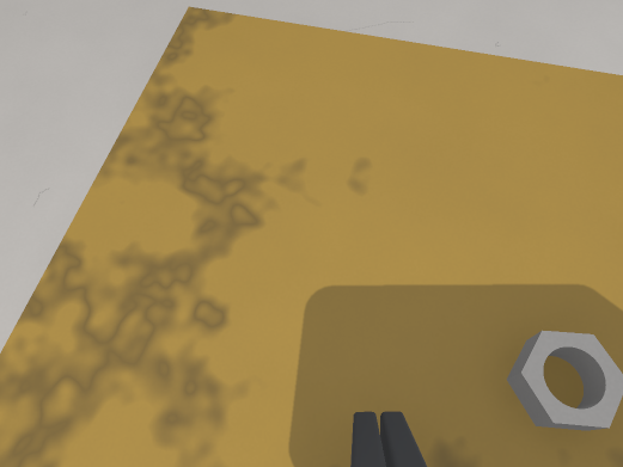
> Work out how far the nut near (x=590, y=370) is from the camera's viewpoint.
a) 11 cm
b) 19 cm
a
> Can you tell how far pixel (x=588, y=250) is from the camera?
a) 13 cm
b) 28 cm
a
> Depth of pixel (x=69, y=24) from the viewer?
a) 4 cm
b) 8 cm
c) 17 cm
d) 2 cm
c
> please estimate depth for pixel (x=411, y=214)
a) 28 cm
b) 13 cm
b
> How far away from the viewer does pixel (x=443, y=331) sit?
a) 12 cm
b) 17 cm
a
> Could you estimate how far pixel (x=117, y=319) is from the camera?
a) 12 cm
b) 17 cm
a
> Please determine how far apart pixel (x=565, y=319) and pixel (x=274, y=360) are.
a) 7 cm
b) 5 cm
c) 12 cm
a
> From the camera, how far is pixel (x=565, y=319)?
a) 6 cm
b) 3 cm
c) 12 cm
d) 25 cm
c
